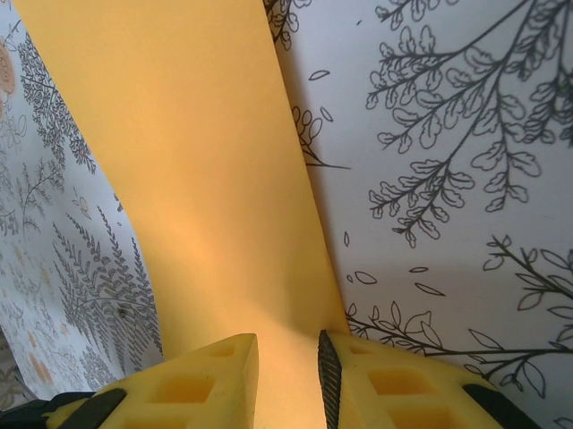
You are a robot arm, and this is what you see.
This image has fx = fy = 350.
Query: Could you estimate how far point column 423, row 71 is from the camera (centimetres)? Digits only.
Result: 5.9
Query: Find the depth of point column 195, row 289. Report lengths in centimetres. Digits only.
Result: 12.1
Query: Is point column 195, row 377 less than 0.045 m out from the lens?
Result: no
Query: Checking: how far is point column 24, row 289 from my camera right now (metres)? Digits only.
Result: 0.313
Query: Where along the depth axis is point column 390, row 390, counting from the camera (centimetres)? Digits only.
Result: 7.2
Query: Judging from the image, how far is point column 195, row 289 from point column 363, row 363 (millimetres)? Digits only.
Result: 69
